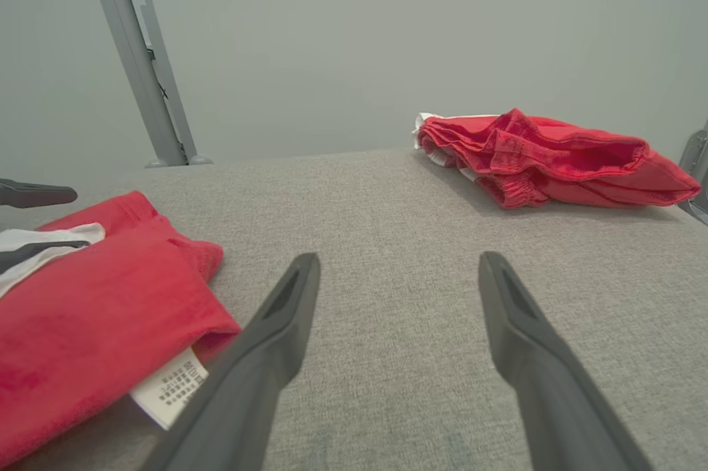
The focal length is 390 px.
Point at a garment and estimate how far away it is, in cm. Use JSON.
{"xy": [535, 158], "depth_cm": 23.9}
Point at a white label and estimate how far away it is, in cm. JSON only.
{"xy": [163, 394], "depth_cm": 13.4}
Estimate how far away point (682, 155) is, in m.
0.813
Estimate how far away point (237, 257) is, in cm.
22.2
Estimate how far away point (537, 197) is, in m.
0.260
